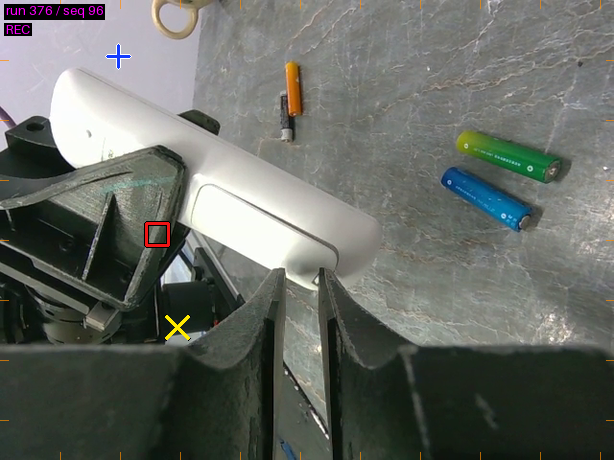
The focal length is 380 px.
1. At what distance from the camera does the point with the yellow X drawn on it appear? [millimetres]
425 millimeters
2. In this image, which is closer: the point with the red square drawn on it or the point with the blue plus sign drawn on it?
The point with the red square drawn on it
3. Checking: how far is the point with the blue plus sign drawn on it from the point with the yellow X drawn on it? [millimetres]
423 millimeters
